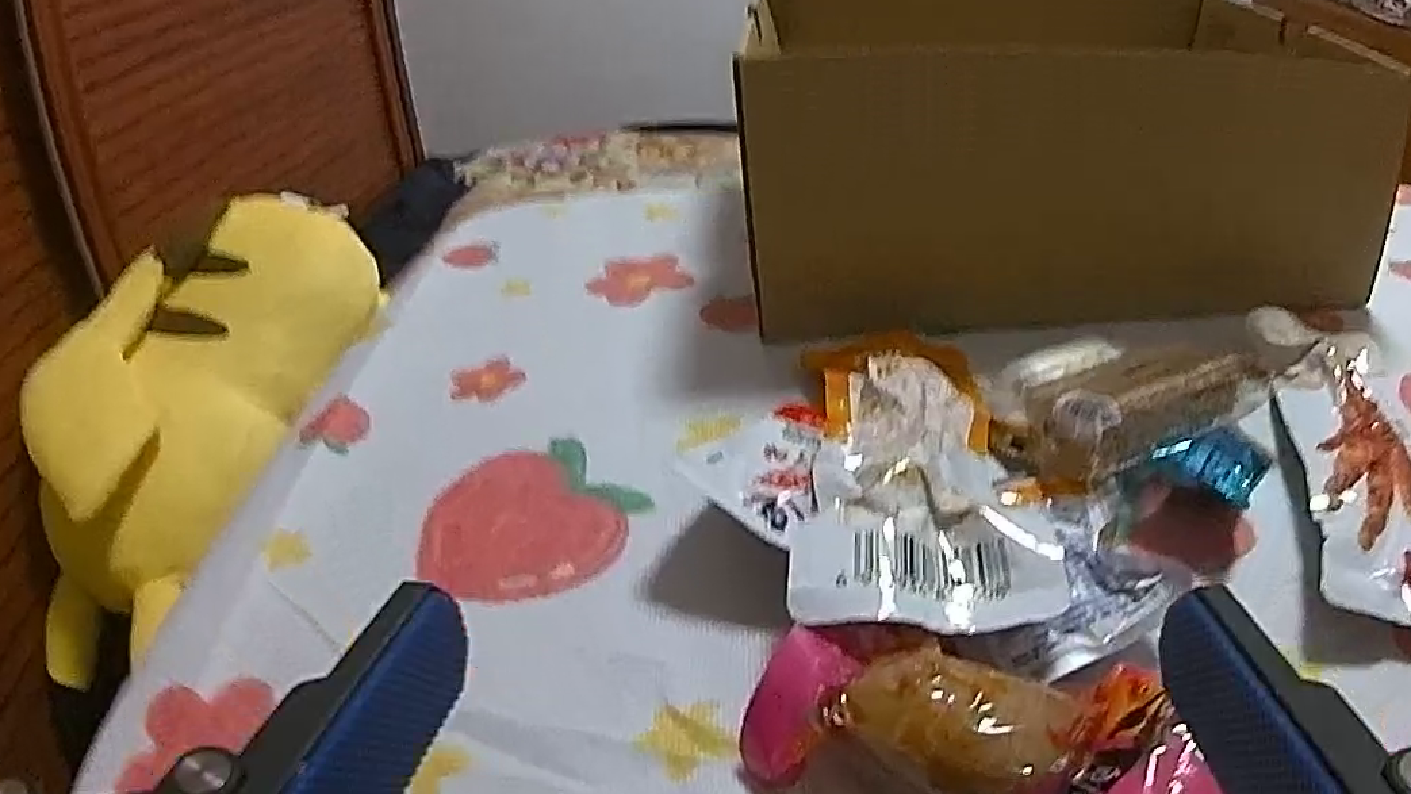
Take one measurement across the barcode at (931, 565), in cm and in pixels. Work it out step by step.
Real size ≈ 4.0 cm
Endpoints: (853, 560), (1010, 571)
Size in the image = sqrt((1010 - 853)^2 + (571 - 560)^2) = 157 px
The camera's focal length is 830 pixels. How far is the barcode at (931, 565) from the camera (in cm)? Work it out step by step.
Depth = focal length * real size / size in the image = 830 * 4.0 / 157 = 21.1 cm
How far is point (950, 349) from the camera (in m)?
0.340
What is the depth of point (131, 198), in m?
0.577
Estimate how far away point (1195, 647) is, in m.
0.097
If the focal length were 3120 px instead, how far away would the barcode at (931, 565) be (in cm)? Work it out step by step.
Depth = focal length * real size / size in the image = 3120 * 4.0 / 157 = 79.5 cm
